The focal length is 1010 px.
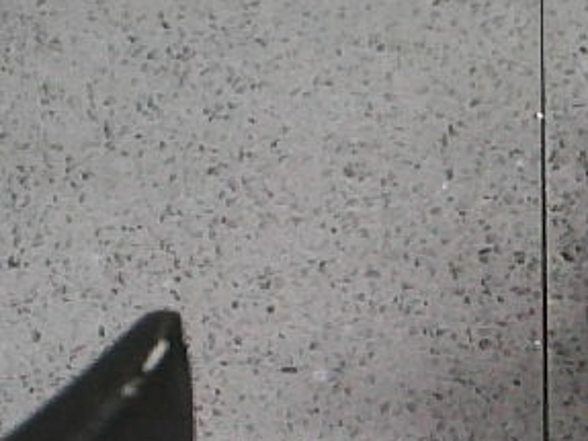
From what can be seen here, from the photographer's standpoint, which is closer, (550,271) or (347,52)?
(550,271)

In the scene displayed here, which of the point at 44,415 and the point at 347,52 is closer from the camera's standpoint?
the point at 44,415

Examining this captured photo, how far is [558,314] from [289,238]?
0.263 feet

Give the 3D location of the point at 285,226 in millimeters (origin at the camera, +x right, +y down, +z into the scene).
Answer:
(-2, 2, 301)

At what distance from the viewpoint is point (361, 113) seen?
0.988ft

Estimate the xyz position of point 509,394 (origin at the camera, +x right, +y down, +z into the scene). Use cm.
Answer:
(5.8, 4.7, 27.6)

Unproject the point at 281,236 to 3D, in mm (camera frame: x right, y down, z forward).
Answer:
(-3, 5, 301)

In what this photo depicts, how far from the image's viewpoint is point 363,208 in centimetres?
29.6

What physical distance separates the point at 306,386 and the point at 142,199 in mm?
76

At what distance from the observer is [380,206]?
0.967 feet

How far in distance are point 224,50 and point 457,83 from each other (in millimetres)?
75

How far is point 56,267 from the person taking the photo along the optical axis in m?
0.32

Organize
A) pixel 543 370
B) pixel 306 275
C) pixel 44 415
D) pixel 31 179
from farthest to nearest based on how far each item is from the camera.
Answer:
pixel 31 179, pixel 306 275, pixel 543 370, pixel 44 415

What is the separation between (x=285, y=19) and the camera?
1.030 ft

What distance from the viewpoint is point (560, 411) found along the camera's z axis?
271 millimetres

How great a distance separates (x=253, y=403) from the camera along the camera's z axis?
0.966 ft

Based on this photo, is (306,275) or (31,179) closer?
(306,275)

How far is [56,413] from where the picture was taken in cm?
9.3

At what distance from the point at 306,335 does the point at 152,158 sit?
0.240 ft

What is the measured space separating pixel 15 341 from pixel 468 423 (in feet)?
0.45

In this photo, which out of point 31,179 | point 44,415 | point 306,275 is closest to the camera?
point 44,415

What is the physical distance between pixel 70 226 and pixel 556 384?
5.96 inches

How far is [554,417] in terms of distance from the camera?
0.890ft
